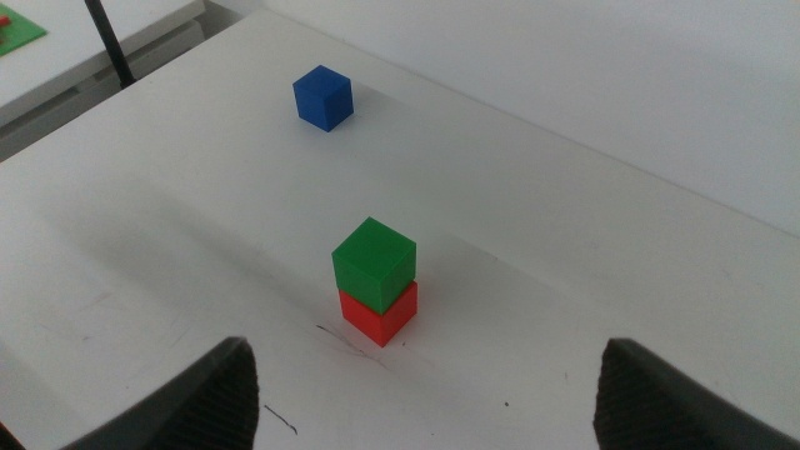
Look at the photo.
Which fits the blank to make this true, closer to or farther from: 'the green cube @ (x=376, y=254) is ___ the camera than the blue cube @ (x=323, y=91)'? closer to
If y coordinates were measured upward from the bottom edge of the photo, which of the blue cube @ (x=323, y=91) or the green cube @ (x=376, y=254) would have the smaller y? the green cube
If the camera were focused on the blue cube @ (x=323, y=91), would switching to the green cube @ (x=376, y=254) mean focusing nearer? yes
